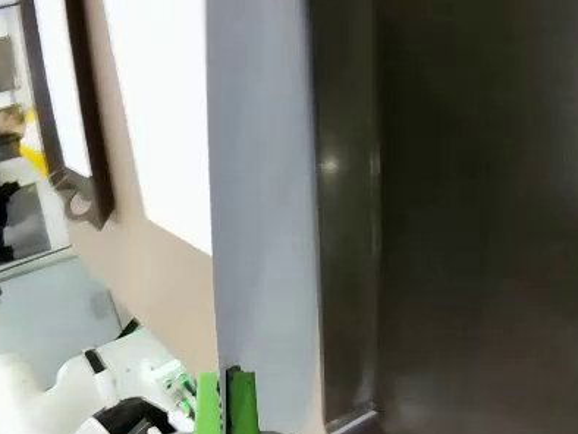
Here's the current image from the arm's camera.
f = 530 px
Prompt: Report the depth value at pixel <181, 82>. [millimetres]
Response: 416 millimetres.

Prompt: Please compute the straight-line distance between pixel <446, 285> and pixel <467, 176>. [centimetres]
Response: 5.6 centimetres.

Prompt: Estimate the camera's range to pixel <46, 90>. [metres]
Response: 0.774 metres.

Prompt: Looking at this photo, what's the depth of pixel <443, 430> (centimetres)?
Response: 26.9 centimetres.

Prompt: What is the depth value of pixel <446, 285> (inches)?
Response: 9.7 inches.

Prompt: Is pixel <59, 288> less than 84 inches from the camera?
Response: No.

